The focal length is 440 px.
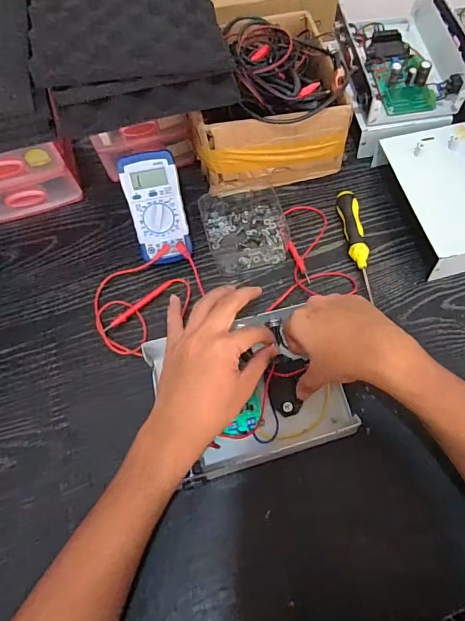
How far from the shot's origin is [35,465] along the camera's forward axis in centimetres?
52.2

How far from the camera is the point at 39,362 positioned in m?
0.569

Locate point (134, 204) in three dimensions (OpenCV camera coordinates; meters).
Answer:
(-0.120, -0.136, 0.559)

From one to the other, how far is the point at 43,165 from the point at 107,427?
1.119ft

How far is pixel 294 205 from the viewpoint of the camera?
0.622 metres

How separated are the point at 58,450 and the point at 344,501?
313 millimetres

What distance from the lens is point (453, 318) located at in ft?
1.751

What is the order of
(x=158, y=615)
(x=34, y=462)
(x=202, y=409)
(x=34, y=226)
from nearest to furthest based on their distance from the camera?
(x=202, y=409)
(x=158, y=615)
(x=34, y=462)
(x=34, y=226)

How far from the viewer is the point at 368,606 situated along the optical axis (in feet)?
1.452

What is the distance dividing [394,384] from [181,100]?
37.0 cm

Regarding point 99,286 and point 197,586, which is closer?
point 197,586

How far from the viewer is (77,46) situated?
46.6 centimetres

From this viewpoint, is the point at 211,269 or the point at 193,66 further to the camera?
the point at 211,269

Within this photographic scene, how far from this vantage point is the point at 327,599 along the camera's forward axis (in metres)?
0.450

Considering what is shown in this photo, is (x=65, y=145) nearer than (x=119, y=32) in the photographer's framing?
No

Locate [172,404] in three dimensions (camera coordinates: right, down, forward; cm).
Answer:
(-4.9, 7.9, 40.4)

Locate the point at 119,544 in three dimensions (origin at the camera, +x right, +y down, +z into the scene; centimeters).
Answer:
(-8.5, 18.1, 38.8)

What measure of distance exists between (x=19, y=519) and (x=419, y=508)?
0.407 meters

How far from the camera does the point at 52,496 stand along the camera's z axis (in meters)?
0.504

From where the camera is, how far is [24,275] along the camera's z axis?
0.617m

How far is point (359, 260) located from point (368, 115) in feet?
0.701

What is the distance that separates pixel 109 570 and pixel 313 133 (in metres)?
0.499

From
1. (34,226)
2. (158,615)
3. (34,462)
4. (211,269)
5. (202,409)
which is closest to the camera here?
(202,409)
